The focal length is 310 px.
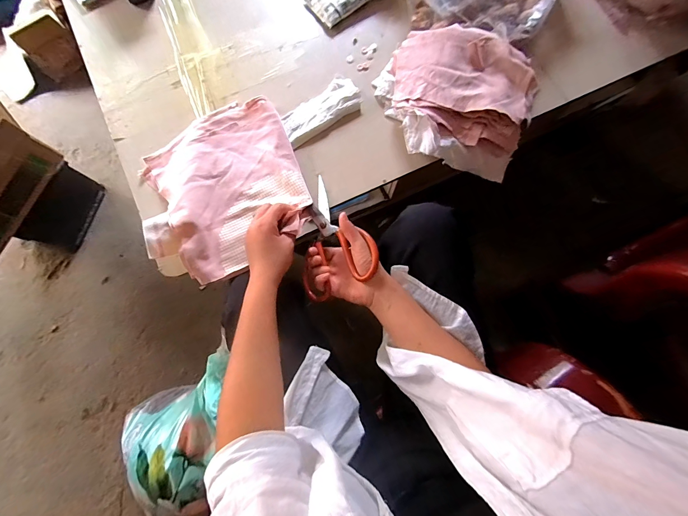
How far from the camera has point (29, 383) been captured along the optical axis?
34.95 inches

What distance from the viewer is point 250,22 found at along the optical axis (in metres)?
0.610

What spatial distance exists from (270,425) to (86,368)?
85.7 centimetres

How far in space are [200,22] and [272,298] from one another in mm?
571

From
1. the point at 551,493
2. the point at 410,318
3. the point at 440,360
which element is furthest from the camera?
the point at 410,318

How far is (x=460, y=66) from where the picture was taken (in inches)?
20.86

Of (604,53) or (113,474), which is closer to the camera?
(604,53)

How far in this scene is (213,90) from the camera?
1.884 feet

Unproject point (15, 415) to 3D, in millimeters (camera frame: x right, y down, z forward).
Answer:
(-920, 440, 874)

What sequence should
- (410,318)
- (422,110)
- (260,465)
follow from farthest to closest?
(422,110), (410,318), (260,465)

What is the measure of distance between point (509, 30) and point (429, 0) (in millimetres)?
161

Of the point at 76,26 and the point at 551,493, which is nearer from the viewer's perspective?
the point at 551,493

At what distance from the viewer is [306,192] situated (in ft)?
1.722

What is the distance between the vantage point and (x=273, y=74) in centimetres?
59.0

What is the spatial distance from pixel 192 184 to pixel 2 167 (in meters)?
0.561

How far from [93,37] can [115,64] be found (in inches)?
2.98

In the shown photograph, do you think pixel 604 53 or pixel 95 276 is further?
pixel 95 276

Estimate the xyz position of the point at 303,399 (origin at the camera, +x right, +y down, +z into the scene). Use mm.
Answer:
(-59, 206, 456)

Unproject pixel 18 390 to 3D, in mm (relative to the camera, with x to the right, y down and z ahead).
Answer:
(-925, 375, 887)

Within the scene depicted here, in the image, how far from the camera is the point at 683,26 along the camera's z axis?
616 mm

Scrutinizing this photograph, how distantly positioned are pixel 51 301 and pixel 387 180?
105.6 cm

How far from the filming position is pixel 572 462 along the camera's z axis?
0.251 meters

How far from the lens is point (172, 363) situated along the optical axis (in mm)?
901
